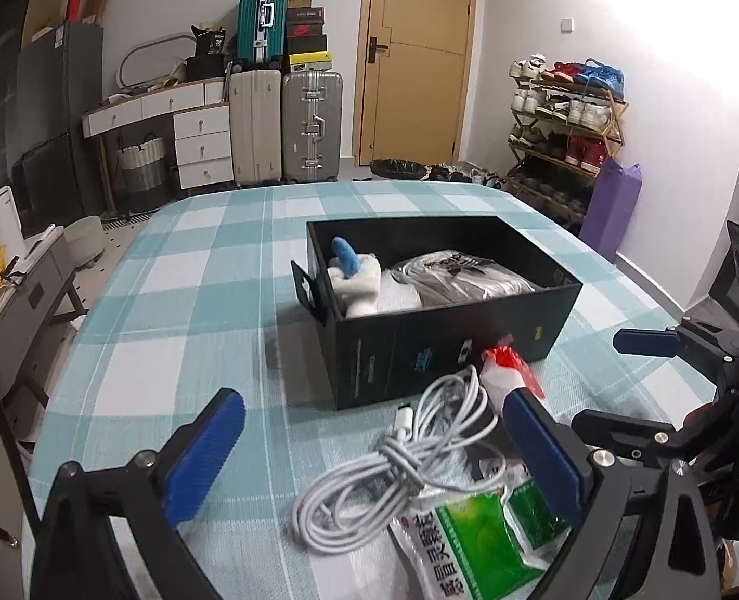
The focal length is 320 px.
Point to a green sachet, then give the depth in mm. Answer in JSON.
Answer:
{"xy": [481, 541], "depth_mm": 112}

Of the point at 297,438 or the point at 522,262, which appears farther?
the point at 522,262

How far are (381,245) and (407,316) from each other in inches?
4.59

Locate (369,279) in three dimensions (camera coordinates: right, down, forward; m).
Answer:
(0.000, -0.015, 0.226)

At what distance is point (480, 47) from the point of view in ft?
6.14

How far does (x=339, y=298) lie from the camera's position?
214 millimetres

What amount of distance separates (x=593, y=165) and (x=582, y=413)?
152.9 centimetres

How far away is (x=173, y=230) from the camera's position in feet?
1.25

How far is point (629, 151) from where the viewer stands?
105.3 cm

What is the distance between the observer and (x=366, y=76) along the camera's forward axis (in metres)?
1.92

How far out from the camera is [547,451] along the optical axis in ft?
0.24

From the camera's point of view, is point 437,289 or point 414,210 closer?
point 437,289

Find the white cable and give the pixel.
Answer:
(398, 453)

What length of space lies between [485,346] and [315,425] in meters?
0.12

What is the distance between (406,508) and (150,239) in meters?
0.43

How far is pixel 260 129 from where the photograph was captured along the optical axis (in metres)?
1.56

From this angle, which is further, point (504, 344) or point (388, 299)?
point (388, 299)

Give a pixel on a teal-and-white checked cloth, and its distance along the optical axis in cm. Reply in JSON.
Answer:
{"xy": [195, 286], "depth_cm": 28.2}

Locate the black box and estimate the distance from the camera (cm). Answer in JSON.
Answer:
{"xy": [429, 349], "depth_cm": 17.6}

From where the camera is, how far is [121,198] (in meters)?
1.56

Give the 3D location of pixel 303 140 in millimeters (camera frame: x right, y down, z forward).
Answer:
(-383, -924, 1667)

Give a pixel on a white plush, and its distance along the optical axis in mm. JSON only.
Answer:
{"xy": [359, 281], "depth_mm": 219}
